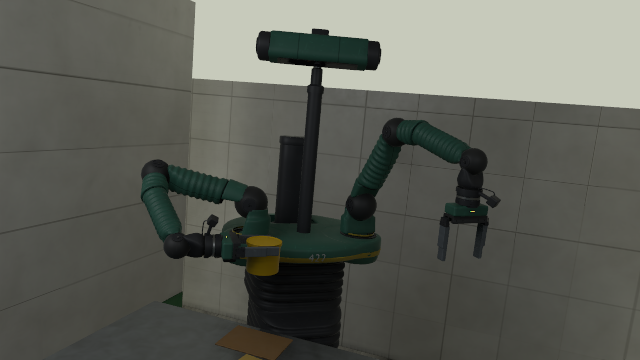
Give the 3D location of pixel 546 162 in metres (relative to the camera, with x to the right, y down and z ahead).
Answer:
(1.184, -0.091, 2.371)

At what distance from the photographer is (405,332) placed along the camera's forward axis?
8.936 ft

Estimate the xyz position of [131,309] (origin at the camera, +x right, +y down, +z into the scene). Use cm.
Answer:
(-99.6, 68.5, 239.8)

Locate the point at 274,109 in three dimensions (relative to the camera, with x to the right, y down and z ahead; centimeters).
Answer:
(-28.7, -44.4, 285.7)

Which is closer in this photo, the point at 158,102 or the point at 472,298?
the point at 158,102

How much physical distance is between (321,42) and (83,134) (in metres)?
1.177

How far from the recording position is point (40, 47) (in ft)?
5.657

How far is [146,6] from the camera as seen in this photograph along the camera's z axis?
2.215m

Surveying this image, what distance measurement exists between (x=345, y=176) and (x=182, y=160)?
966 mm

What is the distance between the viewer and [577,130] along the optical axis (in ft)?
7.572

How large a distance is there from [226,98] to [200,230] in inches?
36.40

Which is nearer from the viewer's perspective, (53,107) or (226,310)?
(53,107)

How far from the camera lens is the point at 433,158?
100.85 inches

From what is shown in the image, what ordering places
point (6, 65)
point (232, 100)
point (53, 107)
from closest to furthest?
point (6, 65) < point (53, 107) < point (232, 100)

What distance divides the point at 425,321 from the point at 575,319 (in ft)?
2.580

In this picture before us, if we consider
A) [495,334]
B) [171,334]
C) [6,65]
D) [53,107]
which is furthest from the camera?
[495,334]

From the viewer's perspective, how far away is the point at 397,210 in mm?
2662

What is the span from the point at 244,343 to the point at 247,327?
0.375 feet

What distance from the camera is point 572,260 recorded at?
2.379 metres

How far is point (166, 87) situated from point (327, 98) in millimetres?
919

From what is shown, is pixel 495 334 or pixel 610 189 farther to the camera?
pixel 495 334

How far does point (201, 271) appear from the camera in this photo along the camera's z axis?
317.2 cm

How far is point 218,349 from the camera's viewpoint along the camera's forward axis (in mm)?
1350
